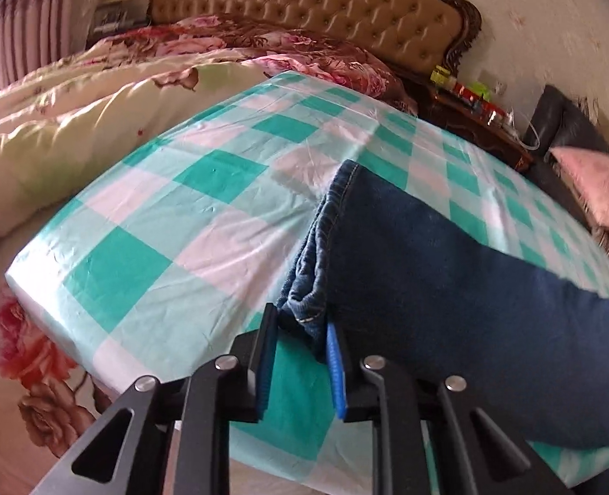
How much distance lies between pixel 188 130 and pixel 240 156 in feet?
0.251

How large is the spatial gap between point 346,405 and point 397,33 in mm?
1480

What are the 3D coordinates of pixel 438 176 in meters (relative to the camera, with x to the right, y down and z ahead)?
(0.163, -0.086, 0.291)

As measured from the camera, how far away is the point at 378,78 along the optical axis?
2.591ft

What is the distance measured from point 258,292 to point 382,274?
66mm

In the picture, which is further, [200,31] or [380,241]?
[200,31]

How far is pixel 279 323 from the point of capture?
122mm

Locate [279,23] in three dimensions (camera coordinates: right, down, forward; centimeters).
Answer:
(-13.4, -121.6, 107.9)

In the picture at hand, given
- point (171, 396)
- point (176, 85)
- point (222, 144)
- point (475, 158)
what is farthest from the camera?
point (475, 158)

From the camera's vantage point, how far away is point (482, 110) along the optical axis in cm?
91.5

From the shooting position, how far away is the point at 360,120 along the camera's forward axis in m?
0.336

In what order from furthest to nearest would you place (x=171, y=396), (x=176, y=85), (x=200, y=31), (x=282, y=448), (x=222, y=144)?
1. (x=200, y=31)
2. (x=176, y=85)
3. (x=222, y=144)
4. (x=282, y=448)
5. (x=171, y=396)

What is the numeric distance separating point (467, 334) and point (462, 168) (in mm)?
300

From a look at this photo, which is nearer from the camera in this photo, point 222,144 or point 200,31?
point 222,144

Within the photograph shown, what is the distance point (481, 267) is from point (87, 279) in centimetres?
26.3

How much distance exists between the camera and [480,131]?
85.3 centimetres

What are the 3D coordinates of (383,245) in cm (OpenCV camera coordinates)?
(4.7, -0.1, 15.4)

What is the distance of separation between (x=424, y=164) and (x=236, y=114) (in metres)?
0.234

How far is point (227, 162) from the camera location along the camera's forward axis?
8.02 inches

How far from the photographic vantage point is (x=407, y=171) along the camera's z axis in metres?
0.274

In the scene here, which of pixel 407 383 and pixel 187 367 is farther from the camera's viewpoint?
pixel 187 367

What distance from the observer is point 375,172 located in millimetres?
246

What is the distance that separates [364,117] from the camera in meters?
0.355
